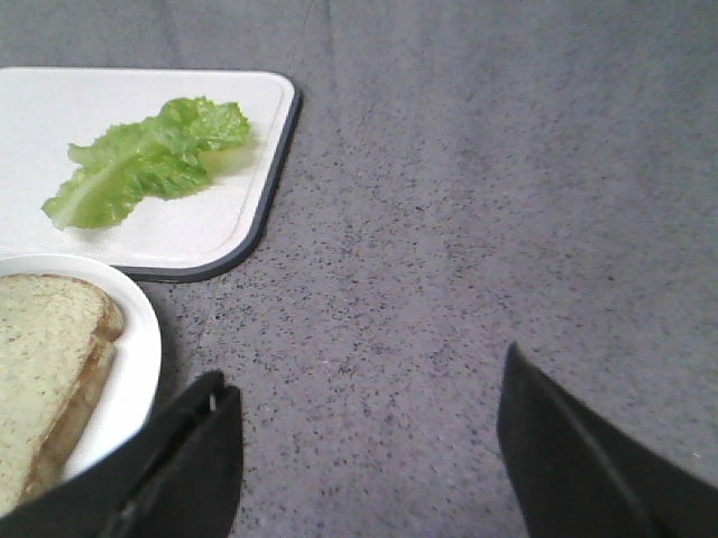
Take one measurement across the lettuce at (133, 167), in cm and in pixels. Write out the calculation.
True span ≈ 14.8 cm
Opposite edges: (41, 207), (245, 119)
Apparent span = √((245 − 41)² + (207 − 119)²) = 222 px
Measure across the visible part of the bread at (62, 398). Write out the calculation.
True span ≈ 10.2 cm
Opposite edges: (62, 277), (62, 469)
Apparent span = 469 − 277 = 192 px
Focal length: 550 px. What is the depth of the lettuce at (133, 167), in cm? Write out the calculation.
Distance from the camera = focal length × true span / apparent span = 550 × 14.8 / 222 = 36.7 cm
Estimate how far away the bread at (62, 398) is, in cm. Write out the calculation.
Distance from the camera = focal length × true span / apparent span = 550 × 10.2 / 192 = 29.2 cm
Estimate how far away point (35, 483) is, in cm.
24.1
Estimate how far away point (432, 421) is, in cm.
27.7
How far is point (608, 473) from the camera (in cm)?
7.3
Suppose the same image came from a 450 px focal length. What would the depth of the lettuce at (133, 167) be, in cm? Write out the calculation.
Distance from the camera = focal length × true span / apparent span = 450 × 14.8 / 222 = 30.0 cm
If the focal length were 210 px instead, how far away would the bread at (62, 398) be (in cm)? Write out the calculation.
Distance from the camera = focal length × true span / apparent span = 210 × 10.2 / 192 = 11.2 cm
